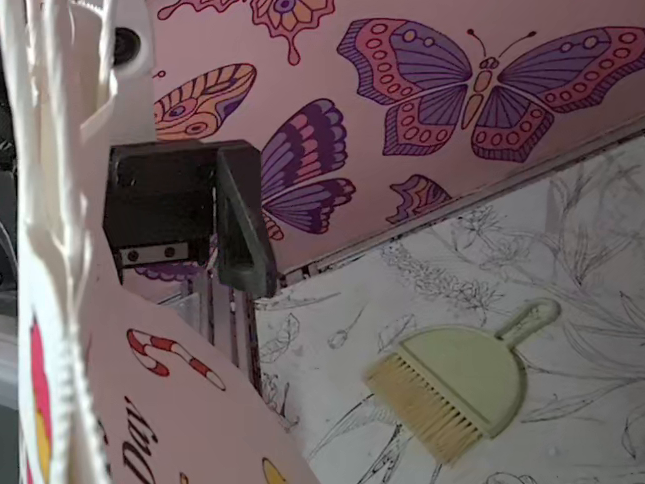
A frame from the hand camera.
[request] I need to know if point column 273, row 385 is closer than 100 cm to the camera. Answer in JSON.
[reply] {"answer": true}
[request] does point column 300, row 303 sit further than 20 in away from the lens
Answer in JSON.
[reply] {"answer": true}
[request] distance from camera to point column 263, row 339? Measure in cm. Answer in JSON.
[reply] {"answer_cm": 80.2}
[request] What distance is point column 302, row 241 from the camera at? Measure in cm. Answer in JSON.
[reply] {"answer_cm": 91.0}
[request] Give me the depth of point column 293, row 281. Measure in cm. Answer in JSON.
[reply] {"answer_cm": 87.5}
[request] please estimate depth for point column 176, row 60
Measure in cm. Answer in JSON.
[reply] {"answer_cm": 74.4}
